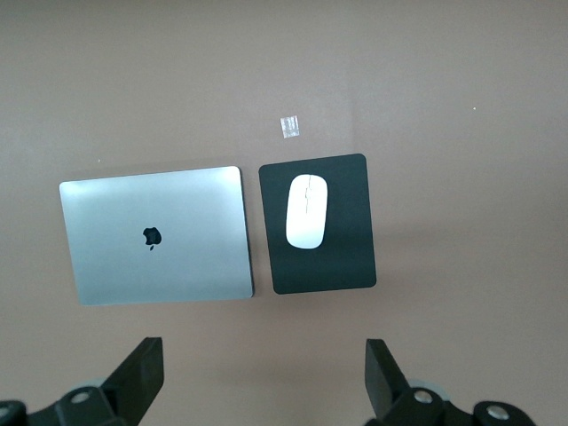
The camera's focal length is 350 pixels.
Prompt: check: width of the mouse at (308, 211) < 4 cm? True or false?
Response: False.

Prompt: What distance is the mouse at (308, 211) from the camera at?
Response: 51.0 cm.

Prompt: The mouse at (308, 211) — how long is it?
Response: 11.0 cm.

